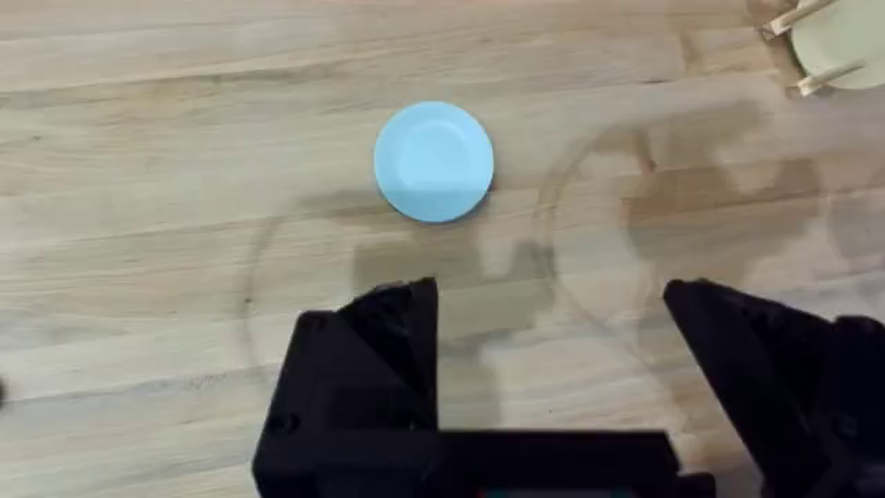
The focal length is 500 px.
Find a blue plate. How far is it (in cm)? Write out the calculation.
Position in the image: (434, 157)
Endpoints: (434, 103), (434, 222)
Apparent size = 222 - 103 = 119 px
True size ≈ 11.3 cm
Distance = focal length × true size / apparent size = 500 × 11.3 / 119 = 47.5 cm
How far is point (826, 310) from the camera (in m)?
0.536
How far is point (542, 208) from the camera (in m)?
0.502
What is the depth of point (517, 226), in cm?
50.0
